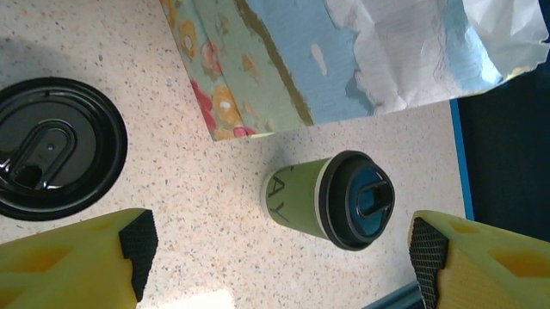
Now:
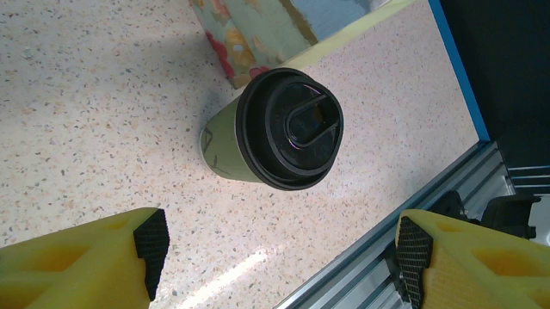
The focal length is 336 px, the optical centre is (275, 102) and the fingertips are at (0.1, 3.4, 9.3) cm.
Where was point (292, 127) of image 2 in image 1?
[359, 199]
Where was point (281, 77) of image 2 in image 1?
[358, 159]
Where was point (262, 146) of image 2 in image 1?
[336, 209]
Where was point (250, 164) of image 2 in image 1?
[324, 221]
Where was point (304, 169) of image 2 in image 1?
[362, 235]
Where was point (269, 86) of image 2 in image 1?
[350, 164]
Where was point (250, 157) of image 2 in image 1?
[327, 216]
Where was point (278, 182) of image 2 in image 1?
[340, 241]
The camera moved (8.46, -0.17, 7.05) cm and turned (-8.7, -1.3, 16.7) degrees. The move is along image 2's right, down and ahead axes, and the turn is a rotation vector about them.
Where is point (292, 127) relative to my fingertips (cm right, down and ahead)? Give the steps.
Match in image 1: (359, 199)
Lens distortion: small
Without the rotation = (359, 199) rotated by (8.7, 1.3, -16.7) degrees = (381, 118)
Disparity in x = 381 - 292 = 89 px
Pixels from centre = 381 - 275 = 106 px
Depth = (focal length * move right - pixels from centre * move ahead) / disparity = (336 * 8.46 - 106 * 7.05) / 89 = (2842.56 - 747.3) / 89 = 2095.26 / 89 = 23.5 cm
Right of the camera = (x - centre x) * depth / focal length = (292 - 275) * 23.5 / 336 = 1.2 cm
Down from the camera = (y - centre y) * depth / focal length = (127 - 102) * 23.5 / 336 = 1.7 cm
From the fingertips = (right, down, depth) - fingertips = (1.2, 1.7, 23.5) - (0.1, 3.4, 9.3) = (1.1, -1.7, 14.2) cm
Would the fingertips close on that exact spot? no
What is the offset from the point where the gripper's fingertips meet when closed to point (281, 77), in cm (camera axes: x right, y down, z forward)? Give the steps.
Match in image 1: (358, 159)
Lens distortion: small
Without the rotation = (358, 159) rotated by (8.7, 1.3, -16.7) degrees = (371, 81)
Disparity in x = 371 - 281 = 90 px
Pixels from centre = 371 - 275 = 96 px
Depth = (focal length * move right - pixels from centre * move ahead) / disparity = (336 * 8.46 - 96 * 7.05) / 90 = (2842.56 - 676.8) / 90 = 2165.76 / 90 = 24.1 cm
Right of the camera = (x - centre x) * depth / focal length = (281 - 275) * 24.1 / 336 = 0.4 cm
Down from the camera = (y - centre y) * depth / focal length = (77 - 102) * 24.1 / 336 = -1.8 cm
From the fingertips = (right, down, depth) - fingertips = (0.4, -1.8, 24.1) - (0.1, 3.4, 9.3) = (0.3, -5.2, 14.8) cm
Would the fingertips close on that exact spot? no
